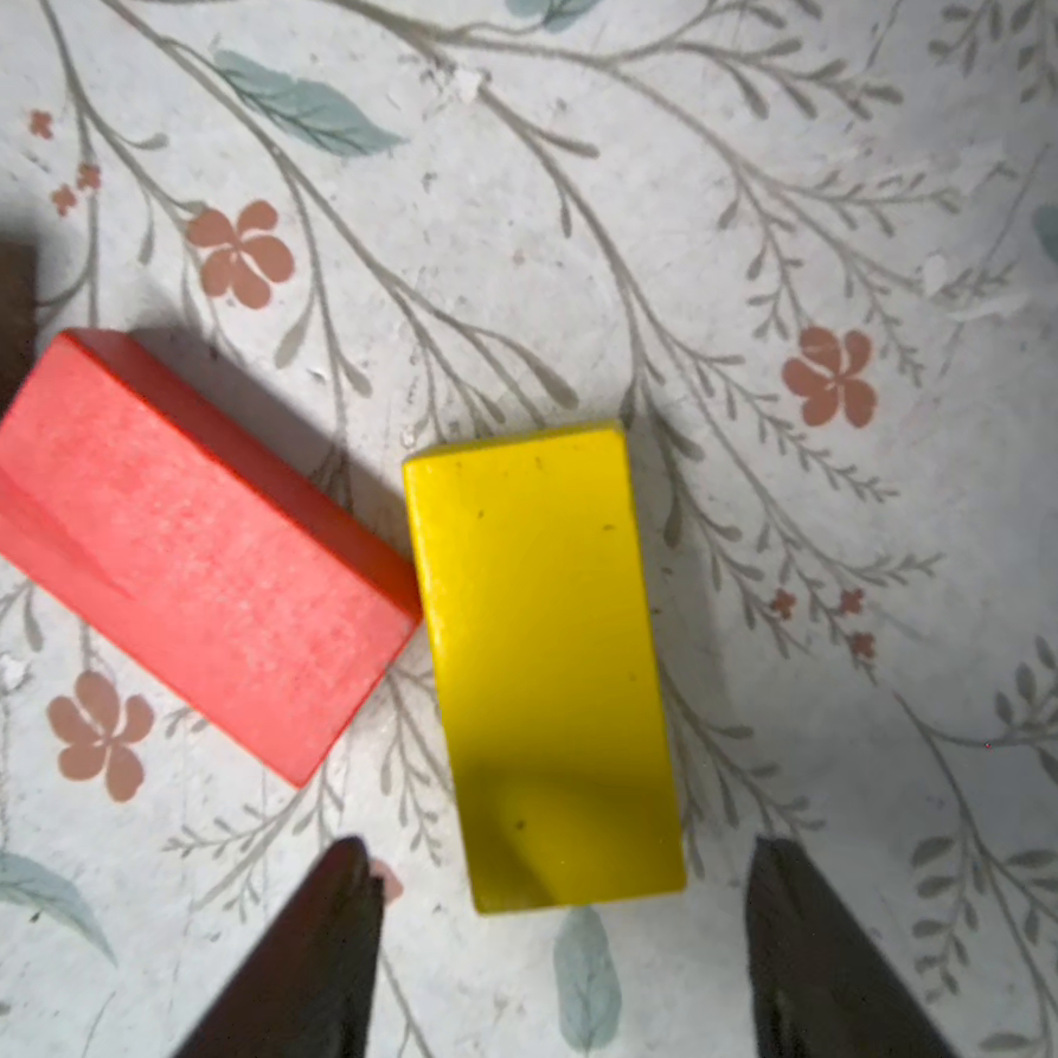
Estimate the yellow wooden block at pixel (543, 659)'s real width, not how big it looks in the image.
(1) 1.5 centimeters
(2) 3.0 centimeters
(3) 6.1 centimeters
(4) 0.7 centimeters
(2) 3.0 centimeters
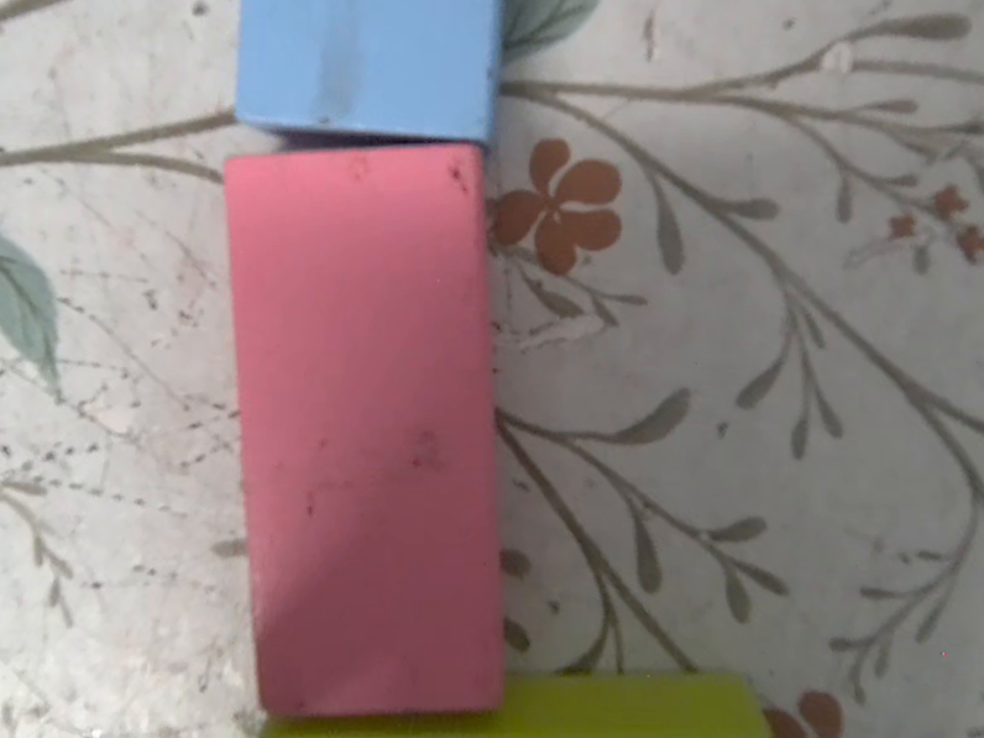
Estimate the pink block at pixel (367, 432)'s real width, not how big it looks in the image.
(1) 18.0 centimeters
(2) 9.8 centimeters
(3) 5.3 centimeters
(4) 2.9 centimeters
(4) 2.9 centimeters
